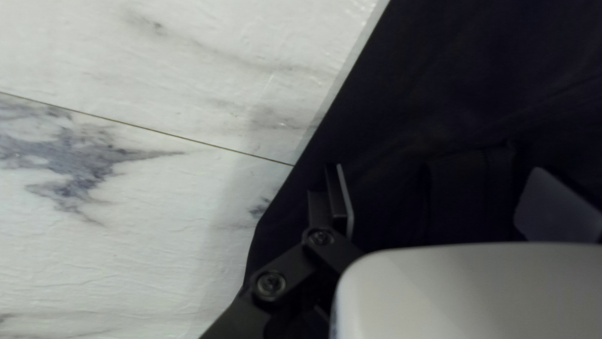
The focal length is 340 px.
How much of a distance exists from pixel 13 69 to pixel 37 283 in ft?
0.354

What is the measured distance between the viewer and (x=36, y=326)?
0.177 meters

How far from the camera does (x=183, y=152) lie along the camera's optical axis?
5.78 inches

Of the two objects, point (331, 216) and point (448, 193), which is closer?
point (331, 216)

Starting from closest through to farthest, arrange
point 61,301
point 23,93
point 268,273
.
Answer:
1. point 268,273
2. point 23,93
3. point 61,301

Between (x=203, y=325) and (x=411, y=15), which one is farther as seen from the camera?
(x=203, y=325)

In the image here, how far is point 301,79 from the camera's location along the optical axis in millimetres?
143

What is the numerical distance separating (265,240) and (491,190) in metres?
0.121

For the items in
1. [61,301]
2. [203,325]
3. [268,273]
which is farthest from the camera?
[203,325]

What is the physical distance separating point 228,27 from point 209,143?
49 millimetres

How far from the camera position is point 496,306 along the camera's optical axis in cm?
6.4

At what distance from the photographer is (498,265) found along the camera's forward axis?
0.242ft

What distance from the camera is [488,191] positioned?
17.6cm

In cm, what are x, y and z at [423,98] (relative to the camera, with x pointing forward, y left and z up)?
(15.3, -5.5, 3.2)

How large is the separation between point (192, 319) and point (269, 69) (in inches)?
6.22

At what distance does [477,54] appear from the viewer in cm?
14.8

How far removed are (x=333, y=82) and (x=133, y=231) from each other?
11.8 cm

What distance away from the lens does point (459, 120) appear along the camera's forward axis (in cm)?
16.1

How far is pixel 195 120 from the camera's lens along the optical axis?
141 millimetres

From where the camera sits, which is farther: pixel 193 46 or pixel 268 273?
pixel 193 46

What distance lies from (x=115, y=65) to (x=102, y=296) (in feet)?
0.415

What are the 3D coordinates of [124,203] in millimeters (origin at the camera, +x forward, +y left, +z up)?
(152, 81, -16)

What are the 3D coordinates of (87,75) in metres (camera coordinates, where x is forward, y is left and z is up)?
(0.122, 0.079, 0.034)
